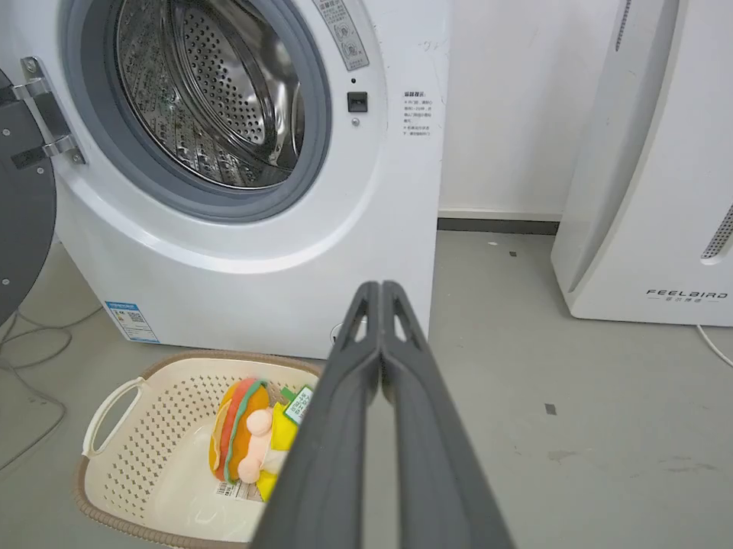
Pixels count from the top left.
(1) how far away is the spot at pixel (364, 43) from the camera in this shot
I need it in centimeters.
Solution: 38.1 cm.
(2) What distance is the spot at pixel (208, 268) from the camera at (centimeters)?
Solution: 59.9 cm.
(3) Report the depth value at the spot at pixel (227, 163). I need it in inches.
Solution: 32.8 in.
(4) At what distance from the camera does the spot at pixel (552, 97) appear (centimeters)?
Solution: 82.0 cm.
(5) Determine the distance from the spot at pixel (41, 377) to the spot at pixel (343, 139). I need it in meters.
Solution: 0.798 m.
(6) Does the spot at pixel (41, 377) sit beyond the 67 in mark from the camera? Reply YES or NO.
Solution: NO.
